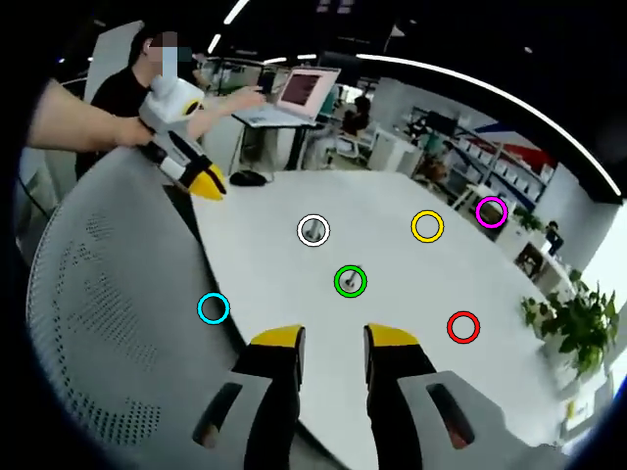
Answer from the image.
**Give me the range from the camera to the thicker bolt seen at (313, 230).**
I'd estimate 43.1 centimetres.

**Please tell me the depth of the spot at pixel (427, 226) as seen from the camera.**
Approximately 71.7 centimetres.

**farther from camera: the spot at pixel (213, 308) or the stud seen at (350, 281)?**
The stud seen at (350, 281), I'd say.

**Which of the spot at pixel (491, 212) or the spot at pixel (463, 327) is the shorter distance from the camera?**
Pretty sure it's the spot at pixel (463, 327).

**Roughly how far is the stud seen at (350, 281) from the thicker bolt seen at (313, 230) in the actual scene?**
Estimated: 13.1 centimetres.

